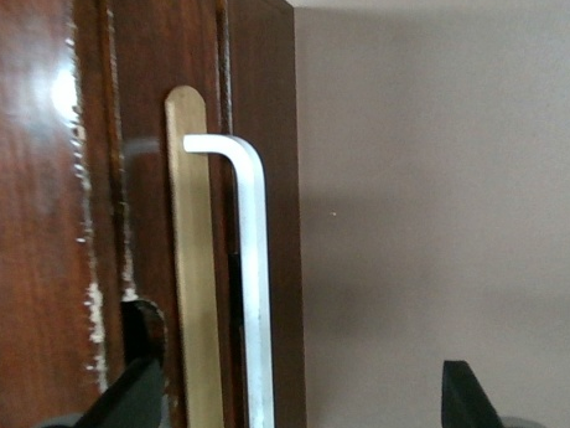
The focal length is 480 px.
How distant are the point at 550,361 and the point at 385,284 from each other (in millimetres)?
123

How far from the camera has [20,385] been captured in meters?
0.185

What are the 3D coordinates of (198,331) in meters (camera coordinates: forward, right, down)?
(0.220, -0.038, 0.052)

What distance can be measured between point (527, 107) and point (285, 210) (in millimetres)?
173

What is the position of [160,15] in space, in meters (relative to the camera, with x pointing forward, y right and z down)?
(0.190, -0.048, -0.077)

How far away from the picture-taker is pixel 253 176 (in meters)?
0.201

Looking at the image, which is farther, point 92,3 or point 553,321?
point 553,321

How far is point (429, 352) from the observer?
342 millimetres

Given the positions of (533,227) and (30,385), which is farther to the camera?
(533,227)

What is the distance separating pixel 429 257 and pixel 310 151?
0.376 feet

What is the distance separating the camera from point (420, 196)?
328mm

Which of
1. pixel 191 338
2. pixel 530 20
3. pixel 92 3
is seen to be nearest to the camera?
pixel 92 3

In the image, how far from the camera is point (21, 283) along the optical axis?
0.580 ft

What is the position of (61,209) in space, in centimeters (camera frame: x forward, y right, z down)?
(16.5, -7.3, -0.2)

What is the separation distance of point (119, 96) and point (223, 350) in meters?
0.131

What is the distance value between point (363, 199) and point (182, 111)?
0.574ft

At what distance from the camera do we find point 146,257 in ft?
0.617

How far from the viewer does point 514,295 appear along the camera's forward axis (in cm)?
31.4

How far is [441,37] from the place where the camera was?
0.307 meters

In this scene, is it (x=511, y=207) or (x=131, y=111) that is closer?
(x=131, y=111)

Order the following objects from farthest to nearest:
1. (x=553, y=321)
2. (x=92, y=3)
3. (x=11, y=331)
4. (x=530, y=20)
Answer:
(x=553, y=321), (x=530, y=20), (x=11, y=331), (x=92, y=3)

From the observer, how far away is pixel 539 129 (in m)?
0.294
